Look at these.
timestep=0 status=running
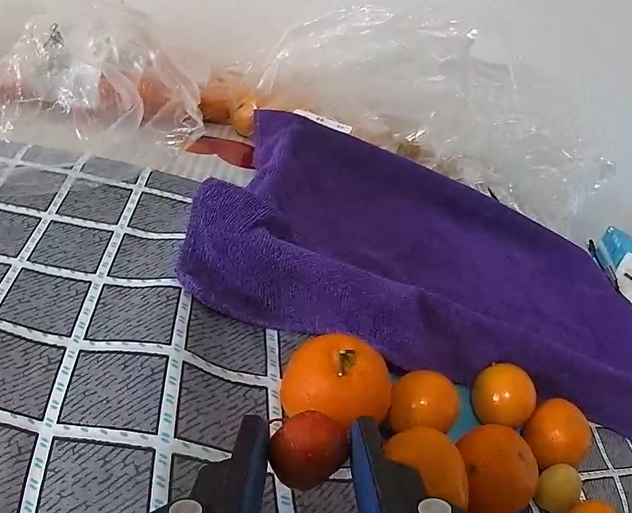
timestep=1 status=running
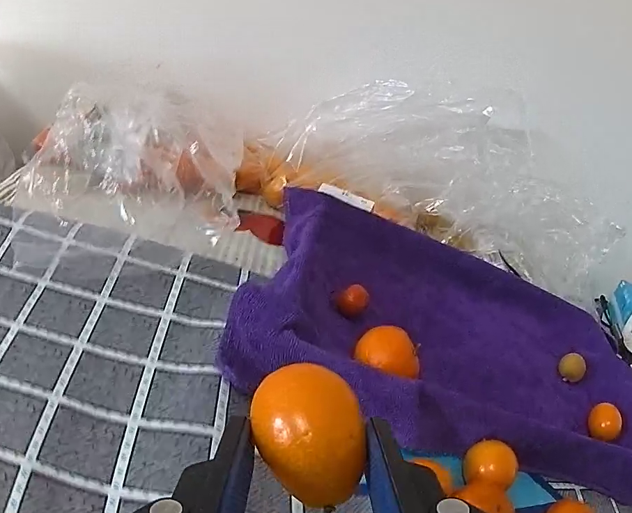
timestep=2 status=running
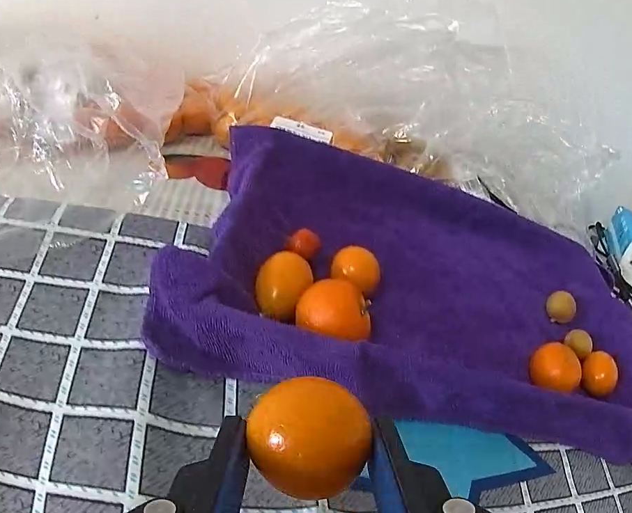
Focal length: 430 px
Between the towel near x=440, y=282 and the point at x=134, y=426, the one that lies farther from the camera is the towel near x=440, y=282.
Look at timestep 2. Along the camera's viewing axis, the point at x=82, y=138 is 0.274 metres out.
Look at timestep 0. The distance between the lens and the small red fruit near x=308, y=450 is 0.103 metres.
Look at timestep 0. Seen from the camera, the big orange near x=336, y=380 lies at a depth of 0.141 metres.
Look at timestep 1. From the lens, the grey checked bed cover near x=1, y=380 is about 0.167 metres away.
